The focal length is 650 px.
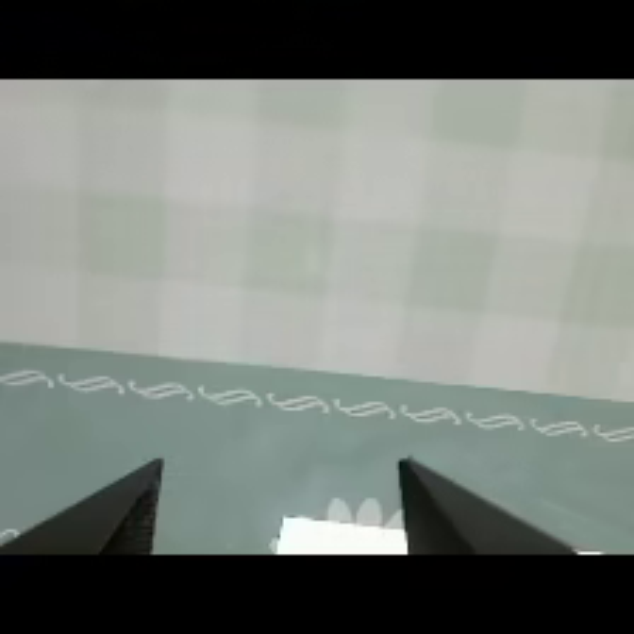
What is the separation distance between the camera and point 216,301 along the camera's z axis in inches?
12.87

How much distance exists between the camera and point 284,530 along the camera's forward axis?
0.372 meters

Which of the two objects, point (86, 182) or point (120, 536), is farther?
point (86, 182)

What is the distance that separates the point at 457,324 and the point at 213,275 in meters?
0.128

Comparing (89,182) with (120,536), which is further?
(89,182)

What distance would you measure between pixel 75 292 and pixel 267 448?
13.0cm

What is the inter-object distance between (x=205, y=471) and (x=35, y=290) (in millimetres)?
130

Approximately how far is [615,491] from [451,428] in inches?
4.24

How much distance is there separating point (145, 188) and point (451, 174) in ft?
0.483

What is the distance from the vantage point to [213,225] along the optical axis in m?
0.315

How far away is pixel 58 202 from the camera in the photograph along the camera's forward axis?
0.309 metres

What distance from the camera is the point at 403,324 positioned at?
0.335 meters

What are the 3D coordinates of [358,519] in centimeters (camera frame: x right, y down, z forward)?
(4.8, 9.5, 37.2)

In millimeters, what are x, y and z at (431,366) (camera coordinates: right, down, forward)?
(83, 7, 343)

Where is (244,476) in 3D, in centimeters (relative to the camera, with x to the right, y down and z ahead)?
(-1.7, 6.9, 35.9)

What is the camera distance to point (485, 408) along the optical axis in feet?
1.155

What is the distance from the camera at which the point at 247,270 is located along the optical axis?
12.70 inches

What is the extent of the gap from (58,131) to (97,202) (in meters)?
0.035

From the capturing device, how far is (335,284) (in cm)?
32.6

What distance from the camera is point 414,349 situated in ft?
1.113

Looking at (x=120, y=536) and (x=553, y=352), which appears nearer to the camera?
(x=120, y=536)
